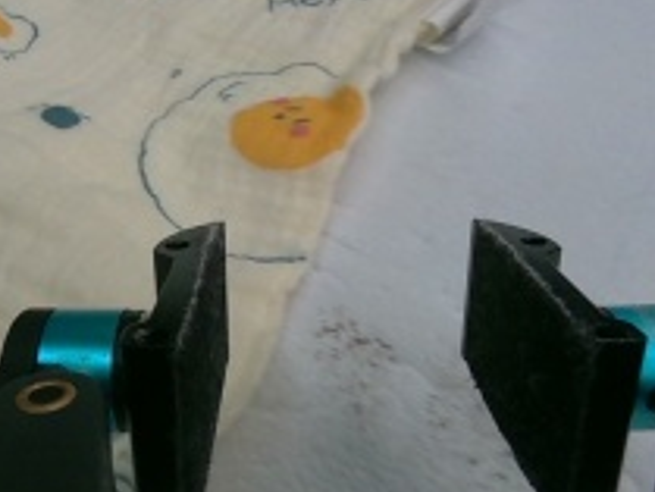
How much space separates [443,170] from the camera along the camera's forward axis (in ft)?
0.596

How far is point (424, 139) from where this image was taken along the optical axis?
189mm

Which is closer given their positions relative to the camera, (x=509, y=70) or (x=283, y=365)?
(x=283, y=365)

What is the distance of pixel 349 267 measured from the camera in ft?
0.529

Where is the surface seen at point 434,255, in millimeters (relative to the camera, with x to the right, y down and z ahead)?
(25, 2, 164)

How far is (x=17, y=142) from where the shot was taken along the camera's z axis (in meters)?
0.184

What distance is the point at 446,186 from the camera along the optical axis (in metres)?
0.178

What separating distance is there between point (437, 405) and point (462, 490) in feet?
0.057

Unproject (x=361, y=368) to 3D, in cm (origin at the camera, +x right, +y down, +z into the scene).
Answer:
(0.7, 2.6, 14.5)

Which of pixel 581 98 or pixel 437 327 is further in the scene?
pixel 581 98

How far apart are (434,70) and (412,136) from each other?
30 mm

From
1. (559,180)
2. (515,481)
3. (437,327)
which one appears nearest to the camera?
(515,481)

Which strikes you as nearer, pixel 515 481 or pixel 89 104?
pixel 515 481

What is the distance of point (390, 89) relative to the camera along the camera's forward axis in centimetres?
20.2

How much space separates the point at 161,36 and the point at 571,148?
0.129 meters

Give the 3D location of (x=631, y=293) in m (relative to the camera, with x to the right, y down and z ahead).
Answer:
(0.068, 0.011, 0.159)

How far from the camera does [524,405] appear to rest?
89 millimetres

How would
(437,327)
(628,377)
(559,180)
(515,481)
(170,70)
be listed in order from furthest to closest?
(170,70)
(559,180)
(437,327)
(515,481)
(628,377)

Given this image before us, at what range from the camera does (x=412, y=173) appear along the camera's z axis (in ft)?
0.593

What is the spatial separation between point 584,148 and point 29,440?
0.542 ft

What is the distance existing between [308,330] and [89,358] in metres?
0.078

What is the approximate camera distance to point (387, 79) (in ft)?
0.669
